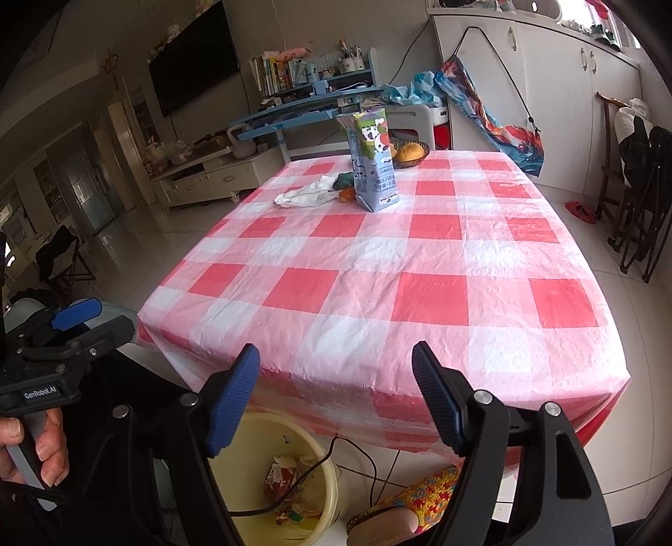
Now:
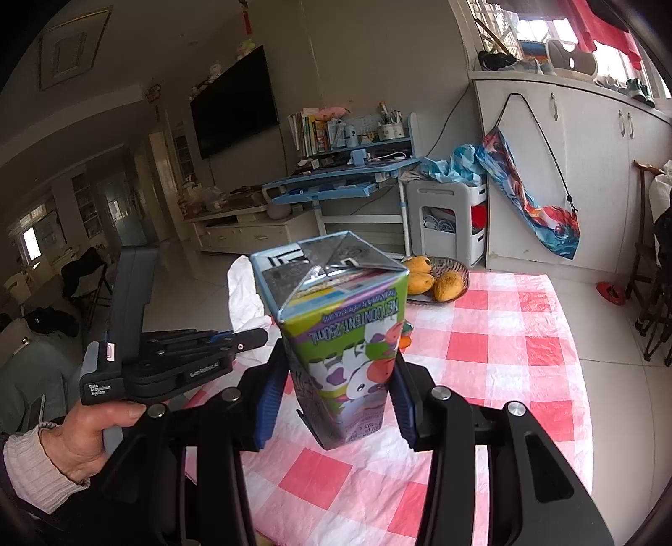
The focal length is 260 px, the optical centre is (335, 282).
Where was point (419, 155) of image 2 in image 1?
[380, 84]
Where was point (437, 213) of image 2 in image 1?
[399, 134]
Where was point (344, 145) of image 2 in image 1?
[305, 82]
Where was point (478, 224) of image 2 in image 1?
[441, 143]
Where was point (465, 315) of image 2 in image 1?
[429, 171]
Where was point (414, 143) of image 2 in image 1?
[375, 74]
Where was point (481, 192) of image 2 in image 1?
[442, 113]
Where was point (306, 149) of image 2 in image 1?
[268, 89]
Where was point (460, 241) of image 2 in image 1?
hidden
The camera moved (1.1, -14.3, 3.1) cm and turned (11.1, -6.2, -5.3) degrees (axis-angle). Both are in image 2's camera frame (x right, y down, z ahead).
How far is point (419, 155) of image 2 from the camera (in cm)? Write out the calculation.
Match in image 1: (380, 84)
Lens distortion: too large to triangulate
Estimated depth ≈ 124.2 cm
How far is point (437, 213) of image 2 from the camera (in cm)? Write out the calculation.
Match in image 1: (399, 134)
Lens distortion: too large to triangulate
Estimated depth ≈ 119.9 cm
